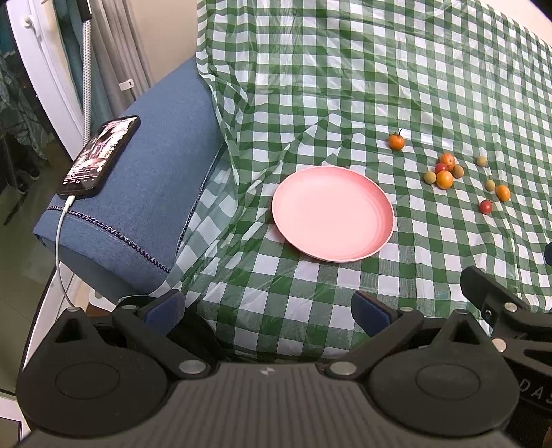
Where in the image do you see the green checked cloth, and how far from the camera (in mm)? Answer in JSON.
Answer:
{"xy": [345, 79], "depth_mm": 543}

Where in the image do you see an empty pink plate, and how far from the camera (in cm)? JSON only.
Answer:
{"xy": [333, 212], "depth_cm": 41.4}

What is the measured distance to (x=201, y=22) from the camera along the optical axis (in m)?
0.483

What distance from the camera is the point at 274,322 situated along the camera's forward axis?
0.323 meters

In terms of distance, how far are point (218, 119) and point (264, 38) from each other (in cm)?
30.4

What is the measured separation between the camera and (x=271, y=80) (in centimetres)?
55.6

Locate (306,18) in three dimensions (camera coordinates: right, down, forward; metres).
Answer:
(0.096, -0.543, 0.486)

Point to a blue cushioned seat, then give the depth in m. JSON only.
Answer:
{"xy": [138, 193], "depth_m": 0.280}

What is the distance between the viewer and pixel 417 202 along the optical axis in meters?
0.422

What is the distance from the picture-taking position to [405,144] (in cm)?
52.0

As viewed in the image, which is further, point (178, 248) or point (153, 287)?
point (178, 248)

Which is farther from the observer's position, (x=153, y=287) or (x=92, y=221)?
(x=153, y=287)

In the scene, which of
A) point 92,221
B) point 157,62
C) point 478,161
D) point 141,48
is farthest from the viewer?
point 157,62

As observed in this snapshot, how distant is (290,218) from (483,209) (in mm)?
408

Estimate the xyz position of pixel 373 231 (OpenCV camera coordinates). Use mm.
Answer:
(166, 3, 385)

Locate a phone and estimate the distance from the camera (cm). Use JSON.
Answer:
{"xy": [100, 155], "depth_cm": 27.5}

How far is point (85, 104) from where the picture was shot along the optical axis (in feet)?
1.731

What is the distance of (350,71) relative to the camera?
531 mm

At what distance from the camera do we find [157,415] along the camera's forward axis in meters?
0.039

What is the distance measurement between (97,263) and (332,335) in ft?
0.967

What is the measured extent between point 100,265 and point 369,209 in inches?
15.68
